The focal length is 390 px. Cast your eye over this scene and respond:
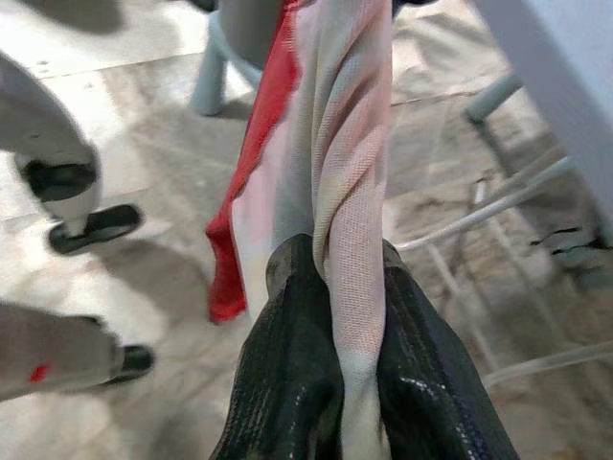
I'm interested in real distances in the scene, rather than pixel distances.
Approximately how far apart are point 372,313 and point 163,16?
1224 mm

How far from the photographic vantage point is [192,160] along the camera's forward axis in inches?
36.98

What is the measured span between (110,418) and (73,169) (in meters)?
0.478

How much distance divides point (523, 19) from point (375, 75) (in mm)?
320

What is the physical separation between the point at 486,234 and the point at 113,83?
1.063 m

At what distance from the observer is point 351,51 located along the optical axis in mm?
64

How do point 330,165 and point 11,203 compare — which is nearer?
point 330,165

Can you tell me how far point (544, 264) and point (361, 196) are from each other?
1.252 m

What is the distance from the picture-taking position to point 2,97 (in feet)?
1.166

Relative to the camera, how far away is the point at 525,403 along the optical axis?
0.920 m

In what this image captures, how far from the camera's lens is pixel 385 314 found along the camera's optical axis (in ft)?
0.206

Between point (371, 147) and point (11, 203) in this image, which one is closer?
point (371, 147)

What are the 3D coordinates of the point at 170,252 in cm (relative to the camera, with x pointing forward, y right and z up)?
(85.2, -29.9, -5.8)

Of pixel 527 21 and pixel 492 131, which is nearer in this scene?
pixel 527 21

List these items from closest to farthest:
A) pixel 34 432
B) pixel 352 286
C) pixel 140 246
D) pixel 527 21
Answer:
1. pixel 352 286
2. pixel 527 21
3. pixel 34 432
4. pixel 140 246

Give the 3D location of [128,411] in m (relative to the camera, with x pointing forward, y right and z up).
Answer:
(0.723, -0.333, -0.349)

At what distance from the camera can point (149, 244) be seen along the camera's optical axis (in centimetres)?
84.7

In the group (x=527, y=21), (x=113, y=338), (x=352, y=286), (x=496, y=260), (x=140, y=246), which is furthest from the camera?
(x=496, y=260)

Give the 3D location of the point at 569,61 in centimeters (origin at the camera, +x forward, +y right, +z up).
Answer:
(29.6, 20.3, 12.6)

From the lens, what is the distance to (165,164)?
0.918m

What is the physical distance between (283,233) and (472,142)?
125.7cm

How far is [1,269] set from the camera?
75.1 cm

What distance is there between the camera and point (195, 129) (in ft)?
3.183
